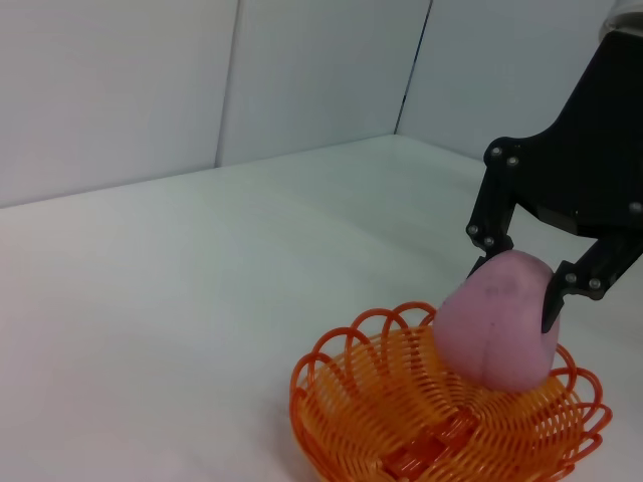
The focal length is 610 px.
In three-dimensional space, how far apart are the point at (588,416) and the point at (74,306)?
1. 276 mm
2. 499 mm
1. 276 mm
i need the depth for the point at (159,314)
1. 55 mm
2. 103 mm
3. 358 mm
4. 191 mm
3. 358 mm
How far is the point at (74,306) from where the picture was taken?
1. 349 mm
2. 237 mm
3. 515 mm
1. 349 mm
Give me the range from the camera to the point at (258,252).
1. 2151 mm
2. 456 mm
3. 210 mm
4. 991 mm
2. 456 mm
